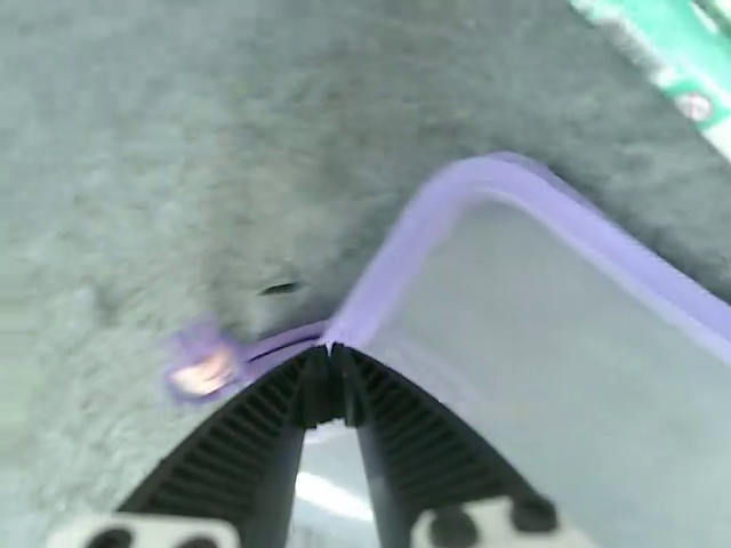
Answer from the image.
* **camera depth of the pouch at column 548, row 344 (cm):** 17
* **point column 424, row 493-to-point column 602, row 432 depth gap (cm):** 10
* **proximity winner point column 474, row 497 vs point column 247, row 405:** point column 474, row 497
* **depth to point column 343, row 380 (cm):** 12
